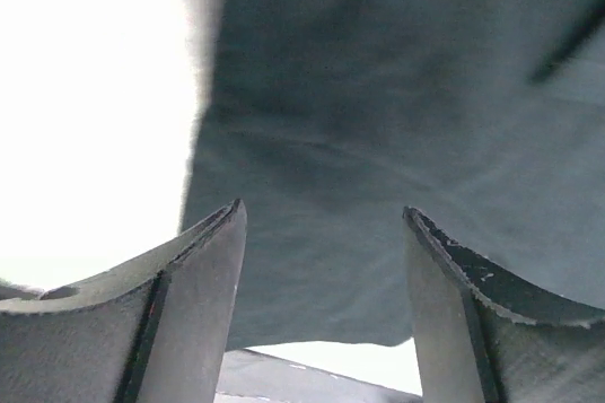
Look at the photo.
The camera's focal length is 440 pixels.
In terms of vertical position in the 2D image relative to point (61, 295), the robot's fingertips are further up.
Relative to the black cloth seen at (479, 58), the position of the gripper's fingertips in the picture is lower.
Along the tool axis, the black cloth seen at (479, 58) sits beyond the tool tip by 5.0 centimetres.
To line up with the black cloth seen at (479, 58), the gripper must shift right.
